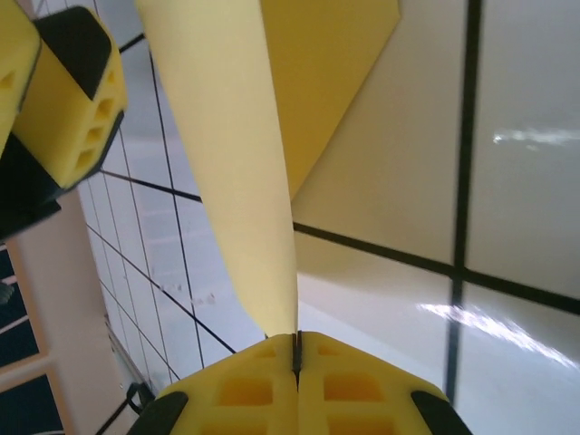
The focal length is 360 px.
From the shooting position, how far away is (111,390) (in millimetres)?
707

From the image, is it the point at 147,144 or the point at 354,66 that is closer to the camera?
the point at 354,66

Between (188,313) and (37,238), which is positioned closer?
(188,313)

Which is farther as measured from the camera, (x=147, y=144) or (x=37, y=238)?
(x=37, y=238)

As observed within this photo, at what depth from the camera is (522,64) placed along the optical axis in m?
0.075

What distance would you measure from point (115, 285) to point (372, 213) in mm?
485

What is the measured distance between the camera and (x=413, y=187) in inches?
4.04

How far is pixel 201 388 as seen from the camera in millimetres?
64

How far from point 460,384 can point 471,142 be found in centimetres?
7.1

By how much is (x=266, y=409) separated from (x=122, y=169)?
32.5 cm

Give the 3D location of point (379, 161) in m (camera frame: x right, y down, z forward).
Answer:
(0.027, -0.018, 0.110)

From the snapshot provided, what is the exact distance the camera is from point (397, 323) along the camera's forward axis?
11.9 cm

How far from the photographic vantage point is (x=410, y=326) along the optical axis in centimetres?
11.6

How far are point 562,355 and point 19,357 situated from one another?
2.462 ft

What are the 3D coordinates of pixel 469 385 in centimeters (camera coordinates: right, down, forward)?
(5.3, 4.8, 10.4)

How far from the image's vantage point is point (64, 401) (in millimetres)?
655

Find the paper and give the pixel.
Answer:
(231, 163)

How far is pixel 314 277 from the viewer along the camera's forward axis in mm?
148
